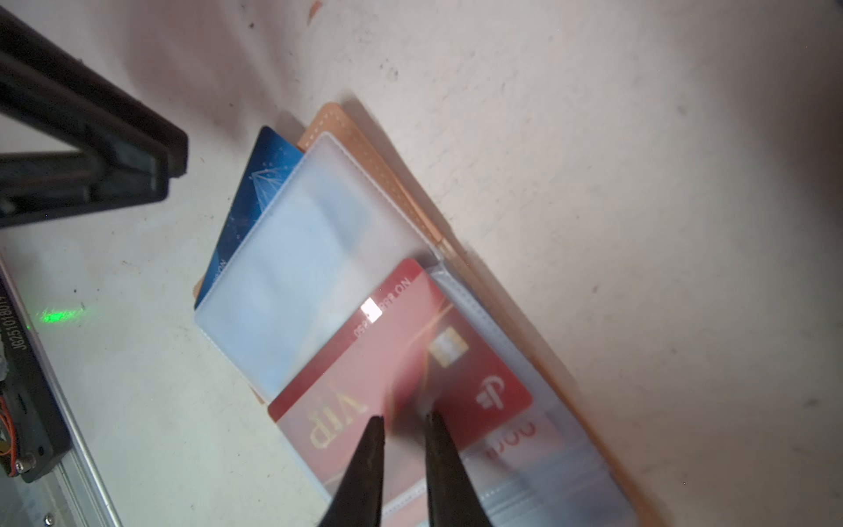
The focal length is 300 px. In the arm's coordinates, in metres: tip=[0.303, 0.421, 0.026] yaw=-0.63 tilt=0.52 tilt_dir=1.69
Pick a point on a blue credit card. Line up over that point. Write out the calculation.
Blue credit card: at (273, 160)
Where the gripper would land: (406, 423)
Gap right in the image ≈ -0.048 m
Gap up in the image ≈ 0.083 m
Image right, in the arm's axes = (cos(yaw), sin(yaw)) = (cos(-0.63), sin(-0.63)) = (0.808, -0.589)
Image up, in the arm's axes = (-sin(yaw), cos(yaw)) = (0.589, 0.808)
Move = gap right * image right + gap up * image up = -0.048 * (0.808, -0.589) + 0.083 * (0.589, 0.808) = (0.010, 0.095) m
Target = tip + move = (0.303, 0.421) + (0.010, 0.095) = (0.313, 0.516) m
Length of the move = sqrt(0.010^2 + 0.095^2) = 0.096 m
Already lined up (within 0.02 m)? 0.096 >= 0.02, so no
